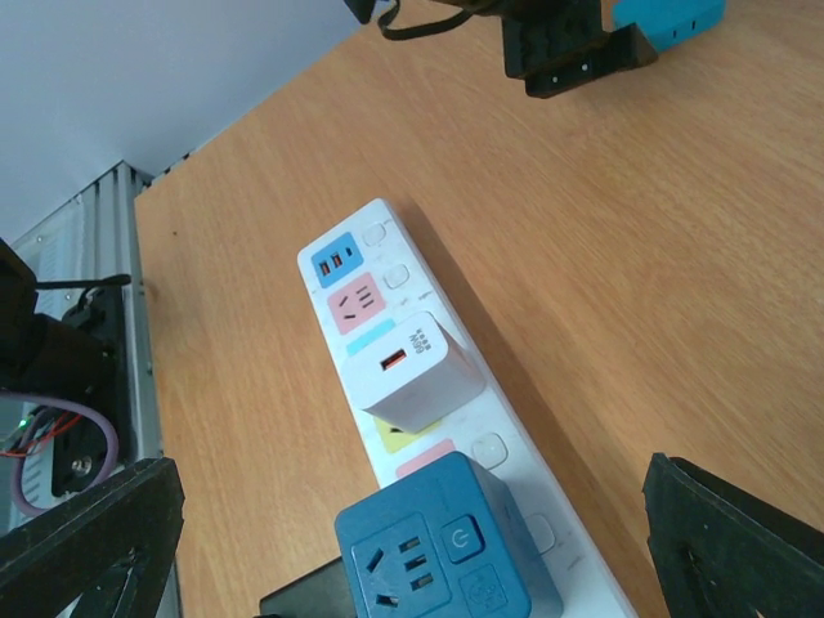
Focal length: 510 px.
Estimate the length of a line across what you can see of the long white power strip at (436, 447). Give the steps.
Physical size: about 7.8 cm
Edge pixels: (378, 483), (509, 405)
Size in pixels = sqrt((509 - 378)^2 + (483 - 405)^2) = 152 px
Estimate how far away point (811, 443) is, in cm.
21.5
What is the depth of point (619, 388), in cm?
25.9
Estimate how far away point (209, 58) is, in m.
0.58
